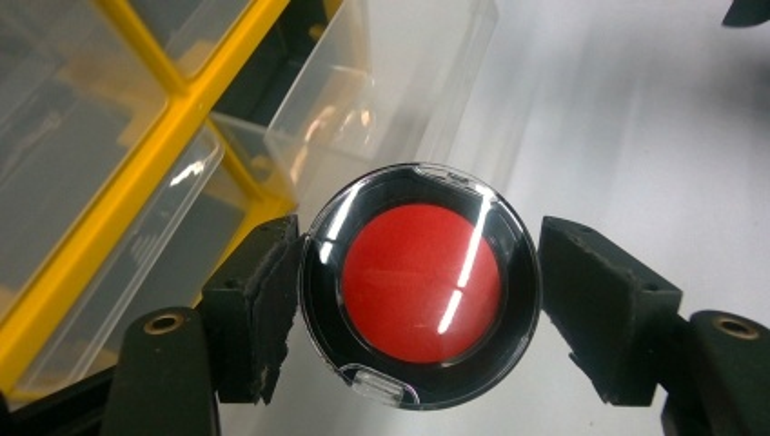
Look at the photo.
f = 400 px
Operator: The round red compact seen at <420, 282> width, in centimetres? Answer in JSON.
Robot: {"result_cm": 5.3}
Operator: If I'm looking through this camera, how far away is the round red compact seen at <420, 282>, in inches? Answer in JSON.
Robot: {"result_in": 3.4}
